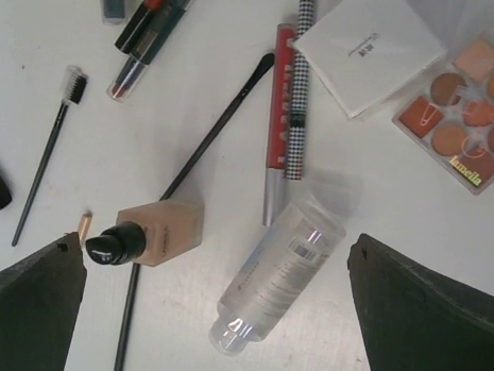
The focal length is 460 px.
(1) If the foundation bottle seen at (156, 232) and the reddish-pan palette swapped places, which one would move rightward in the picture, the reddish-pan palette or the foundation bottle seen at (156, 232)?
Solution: the foundation bottle
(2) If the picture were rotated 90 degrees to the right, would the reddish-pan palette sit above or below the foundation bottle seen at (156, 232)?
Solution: below
